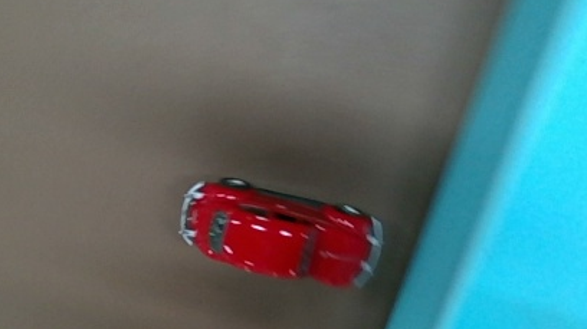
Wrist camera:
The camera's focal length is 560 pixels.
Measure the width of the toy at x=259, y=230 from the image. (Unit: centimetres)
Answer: Somewhere near 5 centimetres.
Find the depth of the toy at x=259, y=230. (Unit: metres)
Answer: 0.30 metres, roughly.
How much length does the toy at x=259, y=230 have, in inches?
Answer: I'd guess 5 inches.
